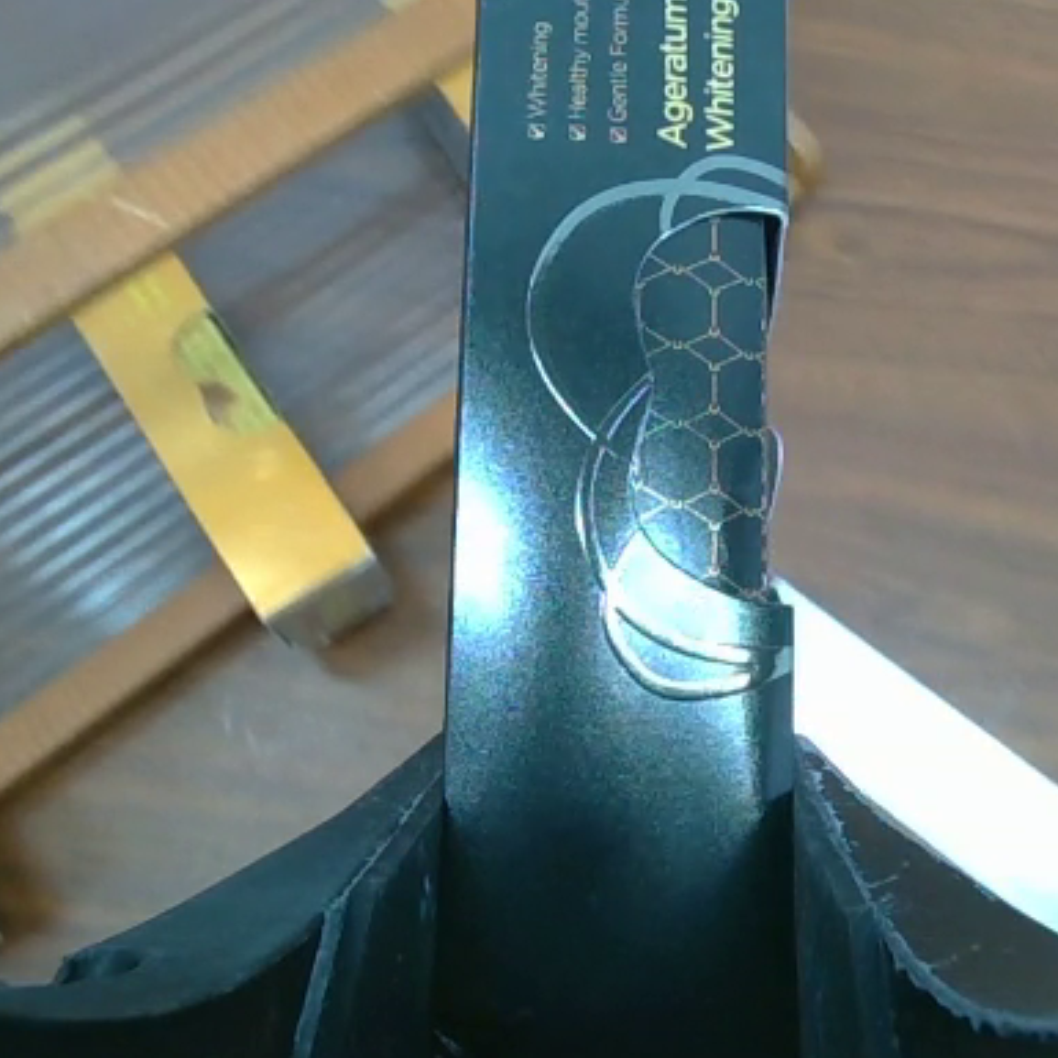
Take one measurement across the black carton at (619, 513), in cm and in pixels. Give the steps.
Actual size ~ 3.6 cm
Edges: (457, 513), (768, 513)
Size in pixels = 768 - 457 = 311 px
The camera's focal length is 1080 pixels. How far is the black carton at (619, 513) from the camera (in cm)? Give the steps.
Depth = focal length * actual size / size in pixels = 1080 * 3.6 / 311 = 12.5 cm
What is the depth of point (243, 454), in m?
0.34
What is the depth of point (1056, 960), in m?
0.07
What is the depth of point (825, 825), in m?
0.10
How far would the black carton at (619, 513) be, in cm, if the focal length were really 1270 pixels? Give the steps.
Depth = focal length * actual size / size in pixels = 1270 * 3.6 / 311 = 14.7 cm
